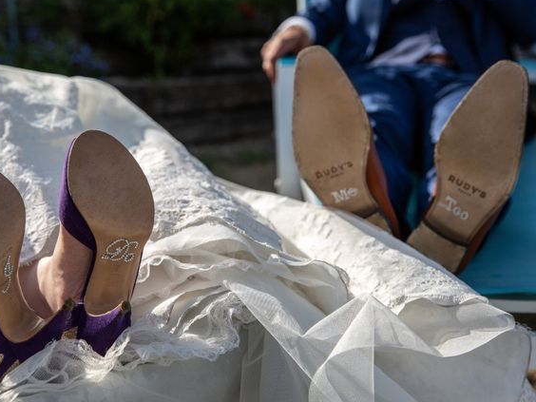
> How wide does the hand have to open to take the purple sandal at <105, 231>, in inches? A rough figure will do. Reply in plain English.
Width-wise, the purple sandal at <105, 231> comes in at 3 in.
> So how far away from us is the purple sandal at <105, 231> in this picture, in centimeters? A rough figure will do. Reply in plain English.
Relative to the camera, the purple sandal at <105, 231> sits at a depth of 114 cm.
